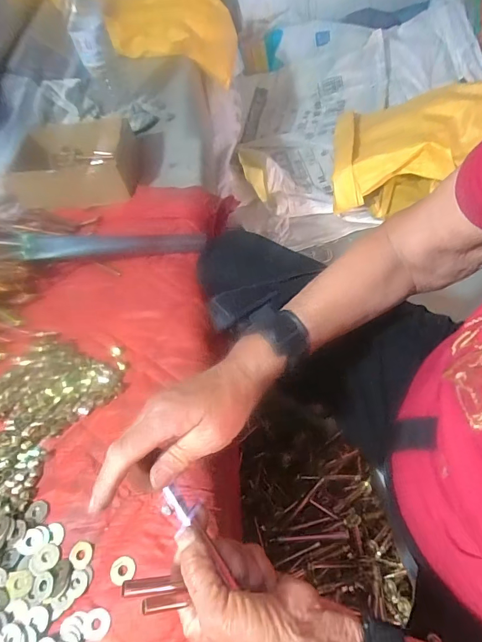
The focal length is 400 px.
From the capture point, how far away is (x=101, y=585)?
349mm

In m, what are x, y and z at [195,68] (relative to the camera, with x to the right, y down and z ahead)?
(-0.109, -0.620, 0.998)

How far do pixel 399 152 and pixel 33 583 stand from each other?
3.705ft

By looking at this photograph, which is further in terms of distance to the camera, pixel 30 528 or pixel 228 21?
pixel 228 21

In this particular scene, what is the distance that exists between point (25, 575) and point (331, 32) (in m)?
1.835

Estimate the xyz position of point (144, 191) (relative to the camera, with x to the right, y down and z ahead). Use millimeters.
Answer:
(-156, -212, 661)

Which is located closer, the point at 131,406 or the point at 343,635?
the point at 343,635

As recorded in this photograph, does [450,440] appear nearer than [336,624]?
No

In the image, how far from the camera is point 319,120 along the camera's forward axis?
1.451 meters

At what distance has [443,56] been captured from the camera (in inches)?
54.78

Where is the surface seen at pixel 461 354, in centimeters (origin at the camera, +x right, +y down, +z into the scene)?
(16.3, 2.5, 28.5)

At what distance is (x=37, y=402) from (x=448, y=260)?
0.457 metres

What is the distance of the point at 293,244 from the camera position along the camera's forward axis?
116.5 centimetres

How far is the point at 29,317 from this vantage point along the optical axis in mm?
549

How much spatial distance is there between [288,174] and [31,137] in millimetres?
744

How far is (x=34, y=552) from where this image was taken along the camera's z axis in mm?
371

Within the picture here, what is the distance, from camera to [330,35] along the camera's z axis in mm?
1498

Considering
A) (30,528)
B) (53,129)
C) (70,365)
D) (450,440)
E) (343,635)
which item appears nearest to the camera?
(343,635)

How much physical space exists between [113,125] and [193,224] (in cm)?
28.2

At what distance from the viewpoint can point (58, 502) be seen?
396 millimetres

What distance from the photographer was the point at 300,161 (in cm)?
133.7

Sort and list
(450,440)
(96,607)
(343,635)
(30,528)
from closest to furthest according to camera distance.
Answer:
(343,635), (450,440), (96,607), (30,528)

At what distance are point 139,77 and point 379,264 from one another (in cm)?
78.4
